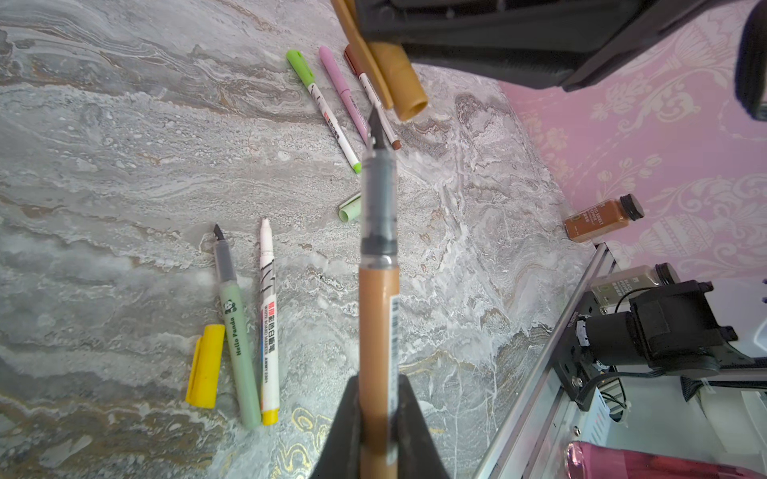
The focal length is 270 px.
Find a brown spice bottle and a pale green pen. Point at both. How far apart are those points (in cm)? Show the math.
Brown spice bottle: pixel (601, 218), depth ≈ 47.4 cm
Pale green pen: pixel (237, 331), depth ≈ 16.8 cm
Difference across the image ≈ 48.7 cm
Depth difference = 47.4 − 16.8 = 30.6 cm
Distance = √(difference across the image² + depth difference²) = √(48.7² + 30.6²) = 57.5 cm
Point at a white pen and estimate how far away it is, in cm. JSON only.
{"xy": [268, 315], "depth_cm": 18.2}
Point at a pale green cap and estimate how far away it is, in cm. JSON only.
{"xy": [350, 208], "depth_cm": 25.3}
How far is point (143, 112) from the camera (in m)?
0.19
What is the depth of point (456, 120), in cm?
44.4
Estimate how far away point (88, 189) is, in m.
0.16
